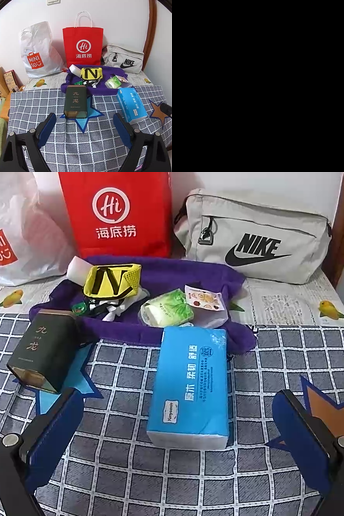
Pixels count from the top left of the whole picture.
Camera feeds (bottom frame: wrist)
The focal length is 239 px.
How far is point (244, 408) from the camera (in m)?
0.30
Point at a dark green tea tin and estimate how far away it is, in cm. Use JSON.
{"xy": [44, 355], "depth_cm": 29.7}
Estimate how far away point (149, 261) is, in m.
0.51
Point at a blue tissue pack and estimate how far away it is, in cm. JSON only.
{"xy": [193, 390], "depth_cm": 26.2}
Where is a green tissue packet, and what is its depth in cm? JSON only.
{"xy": [170, 312], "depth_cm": 38.6}
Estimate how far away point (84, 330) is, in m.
0.38
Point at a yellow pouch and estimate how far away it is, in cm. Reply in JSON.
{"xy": [112, 279], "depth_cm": 41.8}
